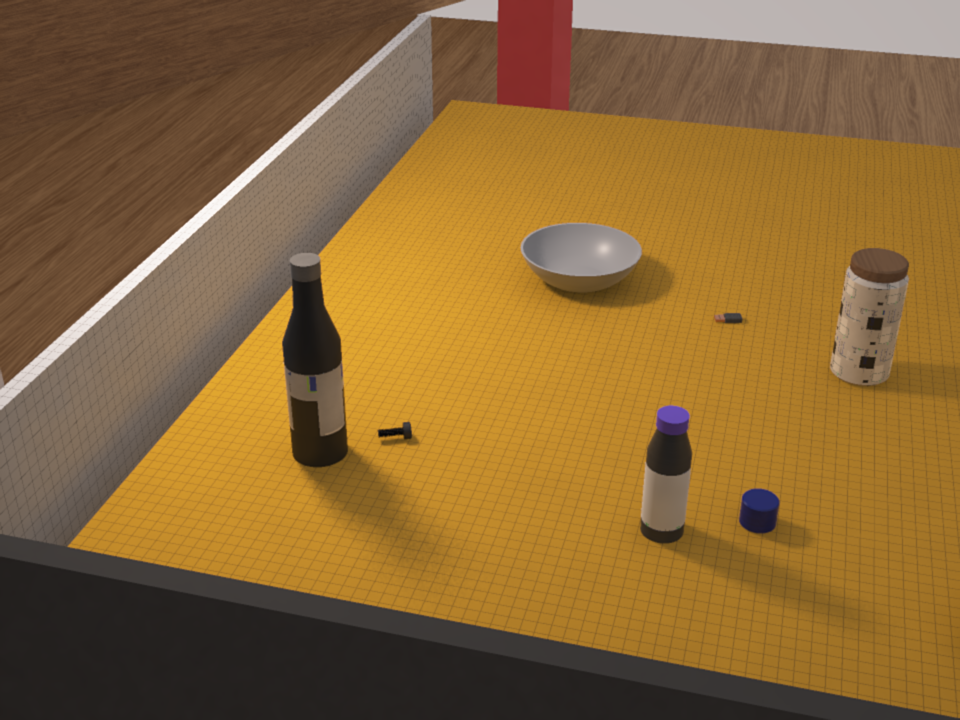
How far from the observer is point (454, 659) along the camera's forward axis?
2.431ft

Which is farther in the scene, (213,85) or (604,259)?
(213,85)

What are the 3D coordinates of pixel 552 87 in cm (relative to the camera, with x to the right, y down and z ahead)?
(20.1, -75.7, 345.1)

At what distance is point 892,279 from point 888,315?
0.04 metres

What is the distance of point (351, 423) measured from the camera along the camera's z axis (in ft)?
4.56

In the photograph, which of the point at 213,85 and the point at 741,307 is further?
the point at 213,85

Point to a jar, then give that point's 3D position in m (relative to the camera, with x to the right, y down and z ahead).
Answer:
(869, 316), at (0.440, -0.049, 1.404)

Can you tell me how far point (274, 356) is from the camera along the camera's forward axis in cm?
151.4

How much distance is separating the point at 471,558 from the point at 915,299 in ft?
2.57

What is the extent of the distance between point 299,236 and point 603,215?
45.4cm

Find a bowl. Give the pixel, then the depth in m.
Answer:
(580, 255), 1.727 m

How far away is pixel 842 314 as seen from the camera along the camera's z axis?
1.43 meters

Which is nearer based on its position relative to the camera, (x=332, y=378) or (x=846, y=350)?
(x=332, y=378)

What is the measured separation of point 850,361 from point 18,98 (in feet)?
12.43

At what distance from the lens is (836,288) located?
65.66 inches

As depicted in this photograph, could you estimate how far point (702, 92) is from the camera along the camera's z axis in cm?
491.3

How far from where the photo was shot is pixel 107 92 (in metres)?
4.73

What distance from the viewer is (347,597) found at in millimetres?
1146

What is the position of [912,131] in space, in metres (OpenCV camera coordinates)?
(1.584, -0.837, 4.551)
